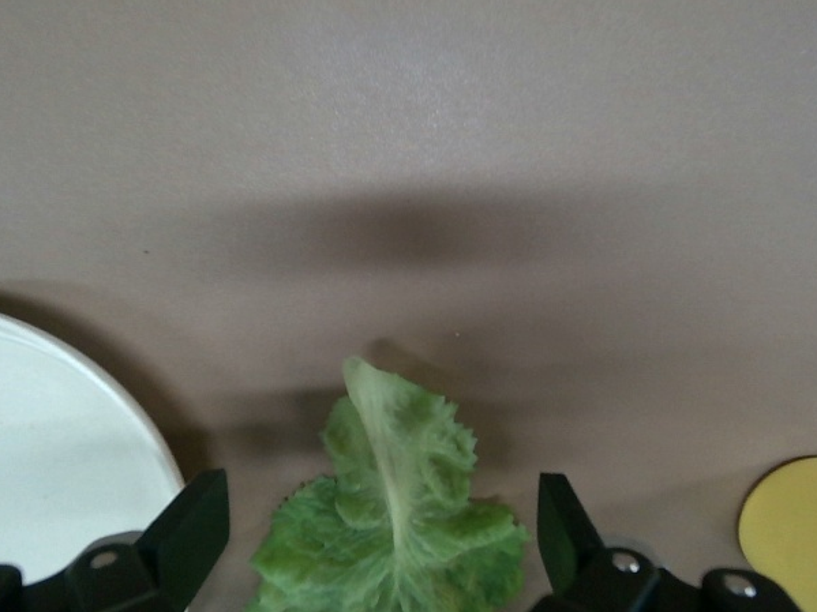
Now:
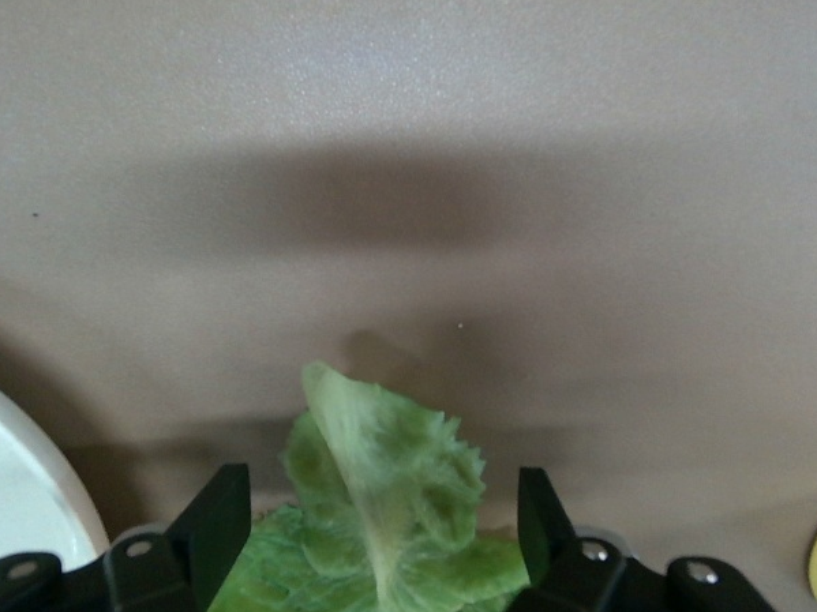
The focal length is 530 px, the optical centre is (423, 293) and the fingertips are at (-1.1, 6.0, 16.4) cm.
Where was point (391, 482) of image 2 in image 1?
[406, 449]
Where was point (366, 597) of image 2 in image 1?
[384, 548]
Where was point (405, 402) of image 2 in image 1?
[417, 388]
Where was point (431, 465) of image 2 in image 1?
[435, 439]
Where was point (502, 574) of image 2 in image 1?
[490, 527]
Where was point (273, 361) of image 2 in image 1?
[316, 361]
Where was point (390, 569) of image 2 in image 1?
[404, 521]
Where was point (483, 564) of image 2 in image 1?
[476, 522]
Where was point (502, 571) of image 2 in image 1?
[490, 525]
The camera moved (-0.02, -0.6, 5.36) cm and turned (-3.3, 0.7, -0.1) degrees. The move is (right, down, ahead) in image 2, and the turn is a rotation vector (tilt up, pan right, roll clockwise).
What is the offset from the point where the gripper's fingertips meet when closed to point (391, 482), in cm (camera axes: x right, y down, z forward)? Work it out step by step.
Same point in image 1: (406, 449)
Lens distortion: small
Corrected for the turn = (406, 449) rotated by (3.3, -0.7, 0.1) degrees = (400, 416)
Shift in y = 416 - 482 = -66 px
Pixels from centre = 416 - 293 = 123 px
Depth = (focal length * move down - pixels from centre * move ahead) / shift = (530 * (-0.6) - 123 * 5.36) / (-66) = (-318 - 659.28) / (-66) = -977.28 / (-66) = 14.8 cm
Right of the camera = (x - centre x) * depth / focal length = (391 - 423) * 14.8 / 530 = -0.9 cm
Down from the camera = (y - centre y) * depth / focal length = (482 - 293) * 14.8 / 530 = 5.3 cm
Offset = (right, down, depth) - fingertips = (-0.9, 5.3, 14.8) - (-1.1, 6.0, 16.4) = (0.2, -0.7, -1.6) cm
Would the fingertips close on that exact spot? yes
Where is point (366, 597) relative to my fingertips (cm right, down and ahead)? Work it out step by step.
Same point in image 1: (384, 548)
Lens distortion: small
Corrected for the turn = (384, 548) rotated by (3.3, -0.7, 0.1) degrees = (378, 512)
Shift in y = 512 - 597 = -85 px
Pixels from centre = 512 - 293 = 219 px
Depth = (focal length * move down - pixels from centre * move ahead) / shift = (530 * (-0.6) - 219 * 5.36) / (-85) = (-318 - 1173.84) / (-85) = -1491.84 / (-85) = 17.6 cm
Right of the camera: about -1.9 cm
Down from the camera: about 10.3 cm
Offset = (right, down, depth) - fingertips = (-1.9, 10.3, 17.6) - (-1.1, 6.0, 16.4) = (-0.8, 4.3, 1.2) cm
Would the fingertips close on that exact spot? no
